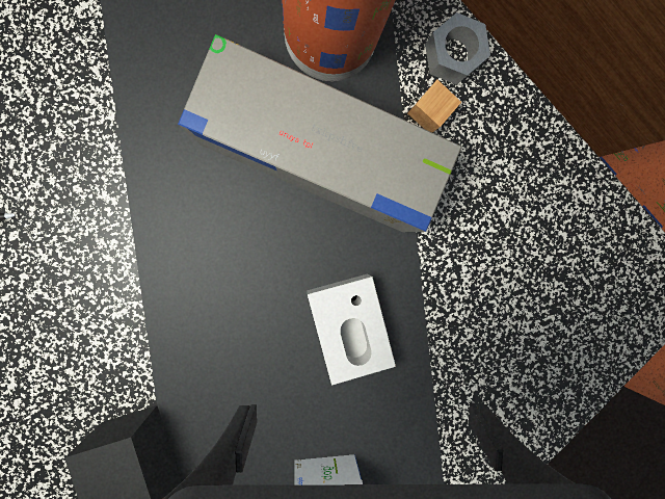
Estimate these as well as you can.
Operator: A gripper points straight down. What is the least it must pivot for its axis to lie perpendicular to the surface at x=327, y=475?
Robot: 90°
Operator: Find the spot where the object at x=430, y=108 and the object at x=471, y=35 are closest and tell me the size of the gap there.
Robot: 12 millimetres
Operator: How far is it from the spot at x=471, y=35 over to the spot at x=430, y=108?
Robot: 64 millimetres
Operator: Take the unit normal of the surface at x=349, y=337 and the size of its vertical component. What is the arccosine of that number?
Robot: 0°
